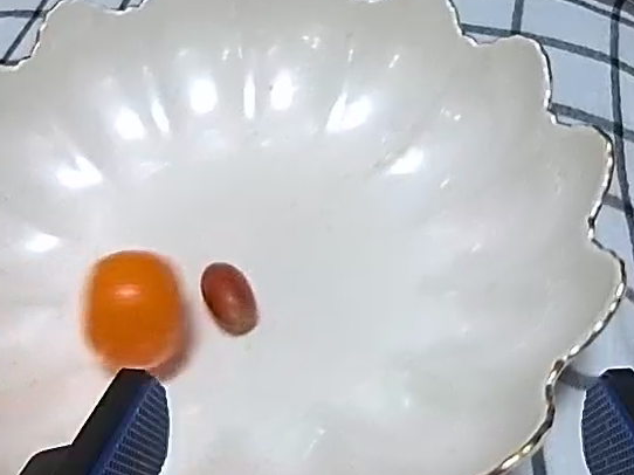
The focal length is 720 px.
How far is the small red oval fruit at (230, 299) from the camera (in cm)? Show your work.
Physical span ≈ 2.9 cm
Edges: (214, 264), (245, 333)
Apparent span = √((245 - 214)² + (333 - 264)²) = 76 px
Depth = focal length × physical span / apparent span = 720 × 2.9 / 76 = 27.5 cm
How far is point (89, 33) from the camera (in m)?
0.32
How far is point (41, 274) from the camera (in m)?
0.29
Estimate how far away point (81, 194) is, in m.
0.32
